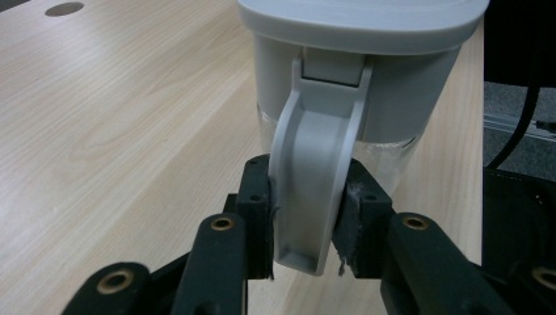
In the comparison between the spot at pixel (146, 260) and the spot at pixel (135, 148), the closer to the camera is the spot at pixel (146, 260).
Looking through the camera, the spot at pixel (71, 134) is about 215 mm away.
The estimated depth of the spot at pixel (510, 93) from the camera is 1356 mm.
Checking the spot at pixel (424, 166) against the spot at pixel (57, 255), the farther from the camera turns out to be the spot at pixel (424, 166).
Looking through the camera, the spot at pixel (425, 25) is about 61 mm away.
